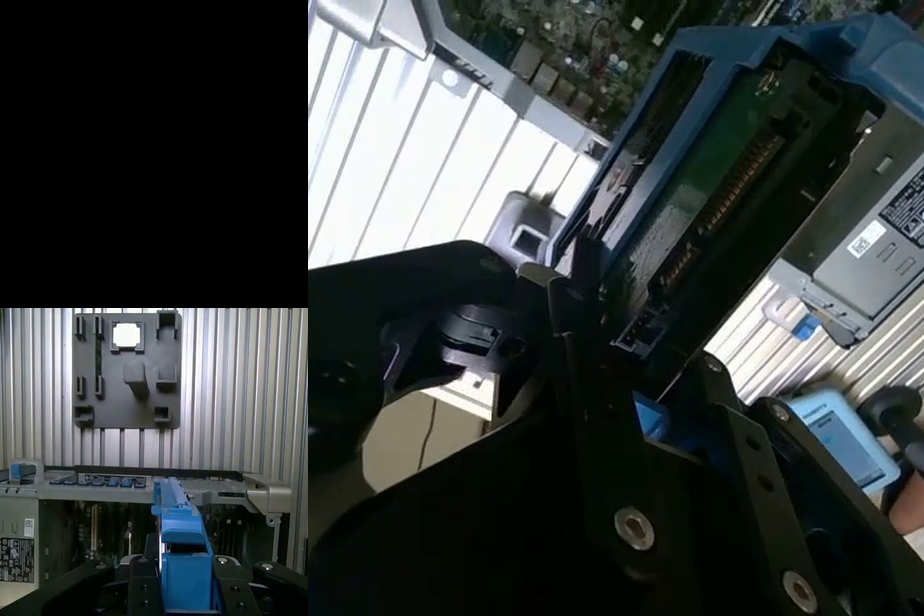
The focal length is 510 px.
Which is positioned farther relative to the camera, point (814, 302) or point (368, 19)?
point (814, 302)

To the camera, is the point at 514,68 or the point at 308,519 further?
the point at 514,68

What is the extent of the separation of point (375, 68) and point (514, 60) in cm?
13.2

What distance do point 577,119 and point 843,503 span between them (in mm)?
265

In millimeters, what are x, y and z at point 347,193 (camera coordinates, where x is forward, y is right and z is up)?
(479, -259, 111)

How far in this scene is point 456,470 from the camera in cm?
7.1

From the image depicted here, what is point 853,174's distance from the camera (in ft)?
1.241

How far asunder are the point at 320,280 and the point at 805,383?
24.27 inches

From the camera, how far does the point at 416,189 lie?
0.480 meters

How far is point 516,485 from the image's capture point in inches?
2.90

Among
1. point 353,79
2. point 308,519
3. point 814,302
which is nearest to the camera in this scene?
point 308,519

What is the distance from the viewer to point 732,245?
0.113m

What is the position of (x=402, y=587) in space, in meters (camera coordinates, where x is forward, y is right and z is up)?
(0.055, -0.024, -0.031)

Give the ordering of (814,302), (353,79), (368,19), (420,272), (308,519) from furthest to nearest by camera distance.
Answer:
(353,79), (814,302), (368,19), (420,272), (308,519)

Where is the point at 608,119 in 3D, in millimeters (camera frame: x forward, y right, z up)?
(429, -6, 159)

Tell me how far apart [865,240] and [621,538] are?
0.343m

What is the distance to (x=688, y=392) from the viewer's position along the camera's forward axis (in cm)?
12.2

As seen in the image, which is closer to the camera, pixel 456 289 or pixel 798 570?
pixel 798 570

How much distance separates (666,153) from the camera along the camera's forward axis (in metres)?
0.145

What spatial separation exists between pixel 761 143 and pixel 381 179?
453 mm

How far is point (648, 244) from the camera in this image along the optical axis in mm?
133

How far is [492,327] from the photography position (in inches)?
4.16
